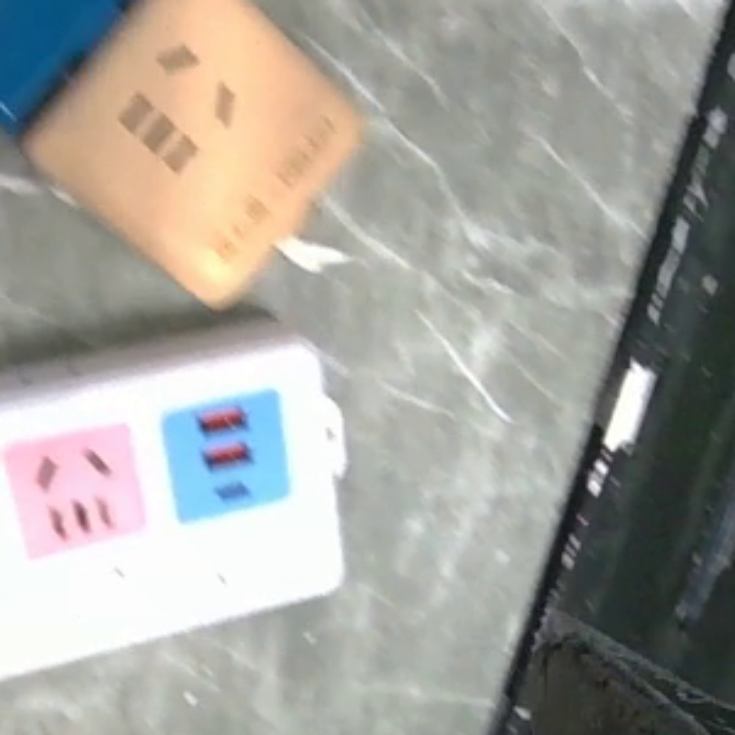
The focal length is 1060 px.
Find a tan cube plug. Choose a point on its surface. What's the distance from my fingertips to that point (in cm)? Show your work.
Where the fingertips would meet: pixel (217, 626), depth ≈ 14.9 cm
Tan cube plug: pixel (196, 135), depth ≈ 23.0 cm
Ahead = object depth - fingertip depth = 23.0 - 14.9 = 8.1 cm
Right of the fingertips ≈ -0.8 cm
Down from the fingertips ≈ -9.8 cm
Distance = √(ahead² + right² + down²) = √(8.1² + (-0.8)² + (-9.8)²) = 12.7 cm
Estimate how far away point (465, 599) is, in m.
0.370
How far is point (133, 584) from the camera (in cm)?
29.4
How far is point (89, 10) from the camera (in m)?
0.209
